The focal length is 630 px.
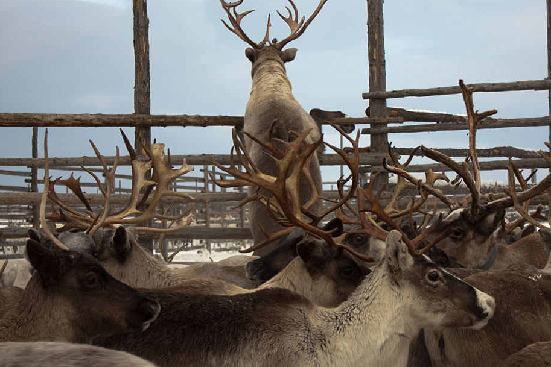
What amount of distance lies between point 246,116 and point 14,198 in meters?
2.75

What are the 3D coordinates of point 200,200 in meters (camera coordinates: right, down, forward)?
(-0.85, 0.20, 7.15)

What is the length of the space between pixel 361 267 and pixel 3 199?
208 inches

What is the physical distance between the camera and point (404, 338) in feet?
9.45

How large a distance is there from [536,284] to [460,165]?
108 cm

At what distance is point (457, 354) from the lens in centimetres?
302

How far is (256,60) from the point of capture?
7.79 meters

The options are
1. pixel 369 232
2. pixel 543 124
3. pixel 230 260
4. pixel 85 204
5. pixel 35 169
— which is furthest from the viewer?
pixel 35 169

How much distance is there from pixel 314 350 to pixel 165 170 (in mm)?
2100

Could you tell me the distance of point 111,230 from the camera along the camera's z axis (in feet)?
13.8

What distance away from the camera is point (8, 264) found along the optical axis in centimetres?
778

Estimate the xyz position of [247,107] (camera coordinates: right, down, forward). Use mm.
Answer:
(-313, -841, 7005)

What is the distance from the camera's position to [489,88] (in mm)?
8991

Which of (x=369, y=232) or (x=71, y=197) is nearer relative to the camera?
(x=369, y=232)

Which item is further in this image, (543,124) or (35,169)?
(35,169)

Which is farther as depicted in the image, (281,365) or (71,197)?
(71,197)

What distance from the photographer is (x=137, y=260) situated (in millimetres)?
4146

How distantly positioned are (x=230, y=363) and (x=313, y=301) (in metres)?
0.93

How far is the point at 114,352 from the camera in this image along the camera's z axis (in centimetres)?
184

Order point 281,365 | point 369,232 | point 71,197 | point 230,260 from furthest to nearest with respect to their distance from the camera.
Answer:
1. point 71,197
2. point 230,260
3. point 369,232
4. point 281,365

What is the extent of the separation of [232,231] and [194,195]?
67 centimetres

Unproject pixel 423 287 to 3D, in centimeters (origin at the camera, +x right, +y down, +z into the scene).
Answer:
(68, 48, 288)

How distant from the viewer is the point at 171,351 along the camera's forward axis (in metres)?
2.59
